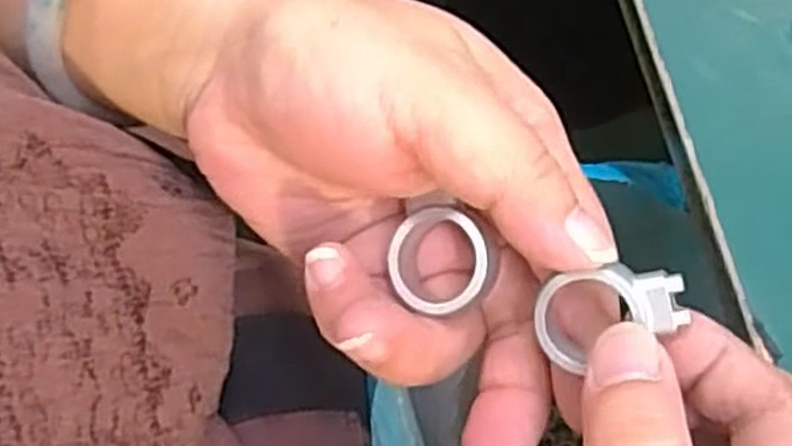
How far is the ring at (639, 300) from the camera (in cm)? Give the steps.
Endpoints: (537, 342), (681, 275)
Physical span ≈ 3.5 cm
Apparent span = √((681 - 537)² + (342 - 275)²) = 159 px
Focal length ≈ 890 px
Distance from the camera = focal length × physical span / apparent span = 890 × 3.5 / 159 = 19.6 cm
